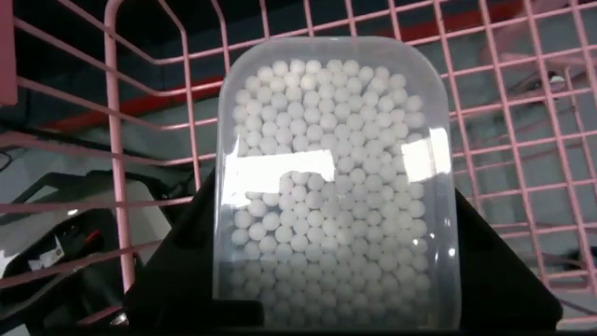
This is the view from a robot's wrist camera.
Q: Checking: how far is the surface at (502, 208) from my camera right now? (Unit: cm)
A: 68.0 cm
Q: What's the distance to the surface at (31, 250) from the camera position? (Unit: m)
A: 0.692 m
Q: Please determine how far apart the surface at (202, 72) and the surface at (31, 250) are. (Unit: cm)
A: 56.7 cm
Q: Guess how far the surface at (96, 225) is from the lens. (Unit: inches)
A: 25.8 in
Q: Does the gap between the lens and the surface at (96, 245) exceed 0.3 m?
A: Yep
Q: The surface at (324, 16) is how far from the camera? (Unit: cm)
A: 66.9 cm
